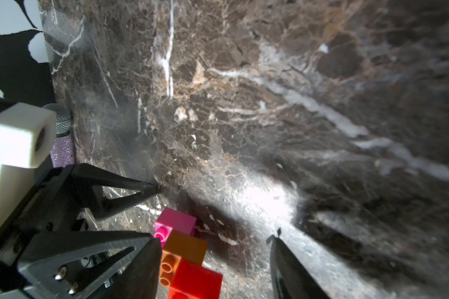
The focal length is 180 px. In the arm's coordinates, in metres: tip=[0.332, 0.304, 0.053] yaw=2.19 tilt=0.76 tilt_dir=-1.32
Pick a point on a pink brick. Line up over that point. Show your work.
Pink brick: pixel (172, 220)
Going straight down, the gripper lands at: (251, 213)
Offset right in the picture ≈ -0.065 m
Offset up in the picture ≈ -0.025 m
Picture right, in the arm's axes = (cos(yaw), sin(yaw)) = (cos(2.19), sin(2.19)) = (-0.580, 0.814)
Picture up, in the arm's axes = (-sin(yaw), cos(yaw)) = (-0.814, -0.580)
Move = offset right × picture right + offset up × picture up = -0.065 × (-0.580, 0.814) + (-0.025) × (-0.814, -0.580) = (0.058, -0.038) m
Target = tip + move = (0.332, 0.304) + (0.058, -0.038) = (0.390, 0.266) m
Distance to move = √(0.058² + (-0.038)²) = 0.069 m
Lined up already (within 0.02 m)? 0.069 ≥ 0.02, so no
